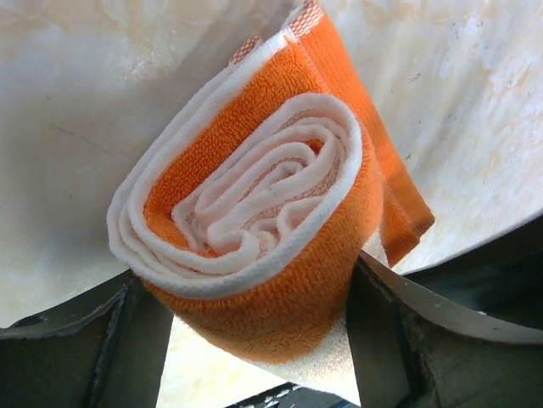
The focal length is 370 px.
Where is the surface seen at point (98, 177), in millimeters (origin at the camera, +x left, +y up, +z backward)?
(57, 9, -117)

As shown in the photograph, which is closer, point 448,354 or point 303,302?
point 448,354

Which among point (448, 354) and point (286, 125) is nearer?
point (448, 354)

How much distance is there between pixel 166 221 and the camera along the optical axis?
0.385ft

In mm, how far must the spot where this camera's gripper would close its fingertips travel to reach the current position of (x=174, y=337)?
66

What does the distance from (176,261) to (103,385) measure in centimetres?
3.6

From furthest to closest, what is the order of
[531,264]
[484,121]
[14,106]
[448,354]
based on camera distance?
[484,121] > [531,264] > [14,106] > [448,354]

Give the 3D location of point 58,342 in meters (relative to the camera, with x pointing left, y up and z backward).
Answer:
(0.035, -0.023, -0.058)

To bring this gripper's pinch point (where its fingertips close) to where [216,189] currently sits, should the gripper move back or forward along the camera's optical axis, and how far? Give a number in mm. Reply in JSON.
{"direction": "back", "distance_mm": 25}

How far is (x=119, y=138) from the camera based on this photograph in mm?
116

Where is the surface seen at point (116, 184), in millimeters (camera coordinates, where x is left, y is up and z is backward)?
(53, 7, -122)

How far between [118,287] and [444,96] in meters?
0.23

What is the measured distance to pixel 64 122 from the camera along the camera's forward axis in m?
0.10

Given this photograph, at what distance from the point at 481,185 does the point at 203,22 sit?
1.100 ft

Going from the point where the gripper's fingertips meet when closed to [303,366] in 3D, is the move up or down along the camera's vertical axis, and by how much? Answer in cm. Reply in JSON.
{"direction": "down", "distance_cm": 4.0}

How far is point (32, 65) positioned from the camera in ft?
0.30

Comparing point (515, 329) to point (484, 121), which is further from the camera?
point (484, 121)

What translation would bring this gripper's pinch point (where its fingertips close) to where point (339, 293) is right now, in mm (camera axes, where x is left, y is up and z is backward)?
(-29, -11, 24)

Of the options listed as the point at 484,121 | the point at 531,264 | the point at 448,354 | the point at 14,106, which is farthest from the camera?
the point at 484,121

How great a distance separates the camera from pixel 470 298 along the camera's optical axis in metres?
0.20

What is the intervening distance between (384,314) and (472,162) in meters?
0.27

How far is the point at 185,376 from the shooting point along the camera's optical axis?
0.639 feet

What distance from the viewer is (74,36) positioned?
0.315 ft

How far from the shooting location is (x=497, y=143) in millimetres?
338

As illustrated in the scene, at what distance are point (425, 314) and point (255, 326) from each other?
49 millimetres

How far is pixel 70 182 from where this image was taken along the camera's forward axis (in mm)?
112

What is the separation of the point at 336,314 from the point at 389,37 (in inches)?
5.26
